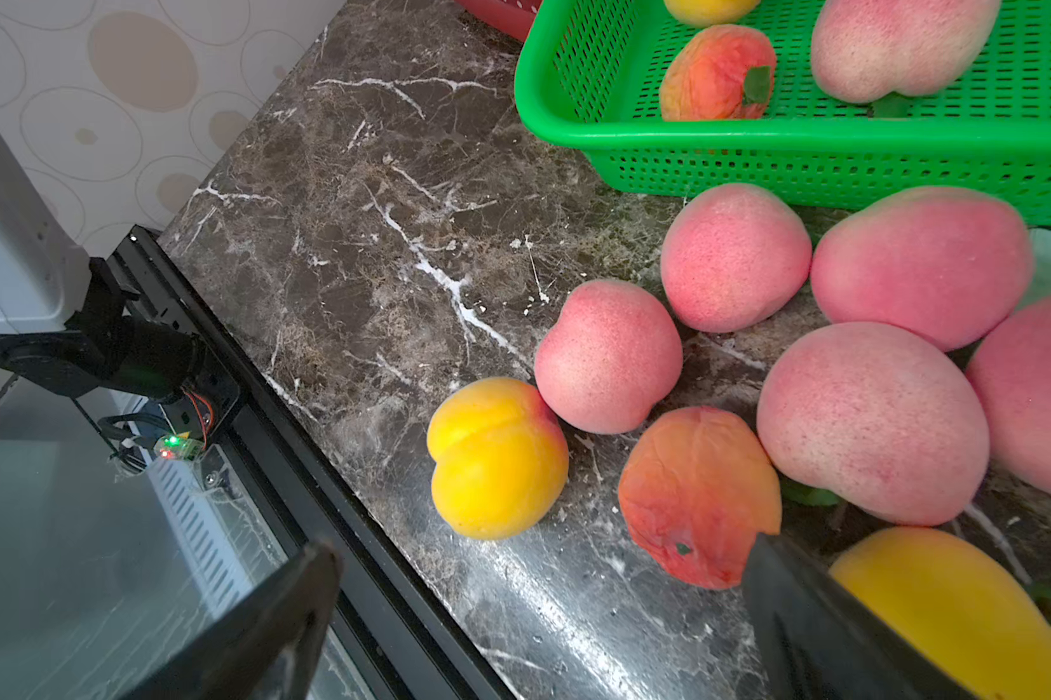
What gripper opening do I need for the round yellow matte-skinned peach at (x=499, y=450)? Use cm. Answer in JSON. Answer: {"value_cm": 7.0}
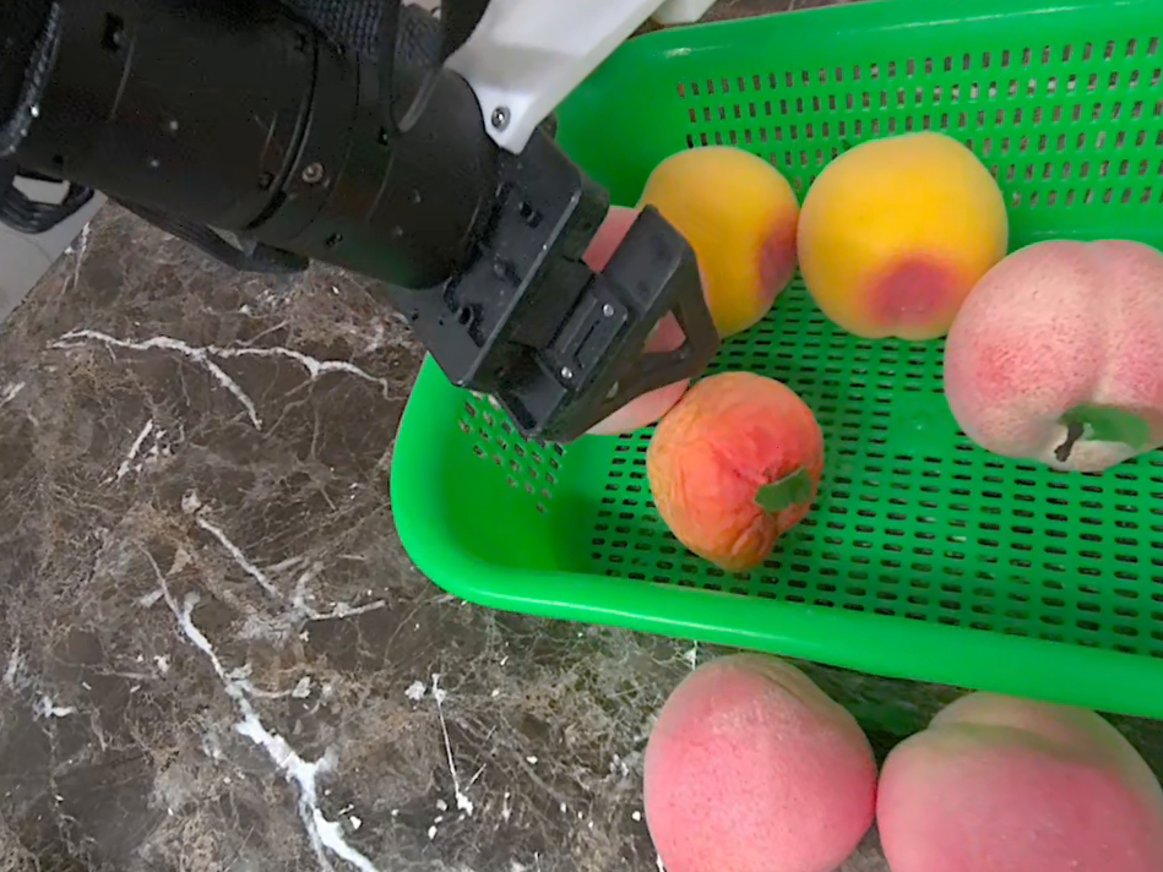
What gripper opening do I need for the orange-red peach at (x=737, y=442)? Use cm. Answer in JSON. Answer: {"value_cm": 6.7}
